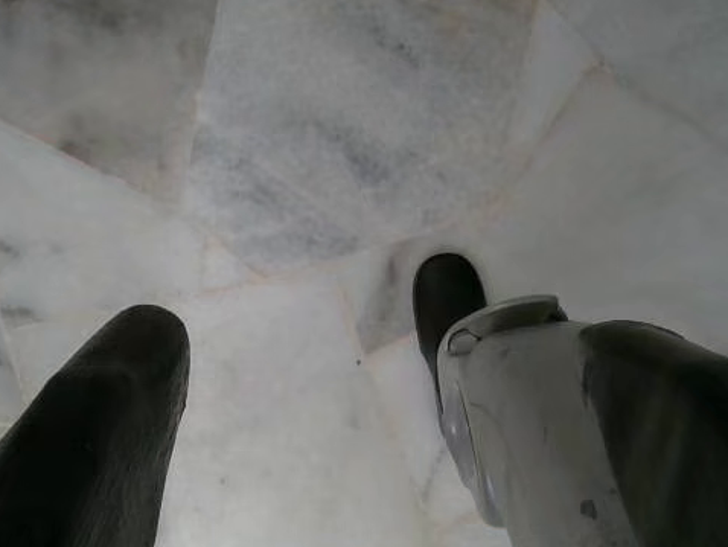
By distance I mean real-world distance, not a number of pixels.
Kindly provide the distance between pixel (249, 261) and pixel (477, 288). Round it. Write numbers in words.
twenty-three centimetres

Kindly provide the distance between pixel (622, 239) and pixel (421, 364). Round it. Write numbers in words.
twenty-two centimetres

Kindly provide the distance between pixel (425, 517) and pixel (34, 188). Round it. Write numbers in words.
fifty-two centimetres

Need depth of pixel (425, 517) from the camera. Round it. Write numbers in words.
sixty-two centimetres

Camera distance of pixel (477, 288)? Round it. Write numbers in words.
fifty-nine centimetres

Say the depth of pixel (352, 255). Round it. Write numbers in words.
sixty-one centimetres

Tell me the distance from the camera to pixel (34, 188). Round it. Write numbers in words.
sixty-three centimetres

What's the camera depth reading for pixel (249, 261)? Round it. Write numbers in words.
sixty-two centimetres

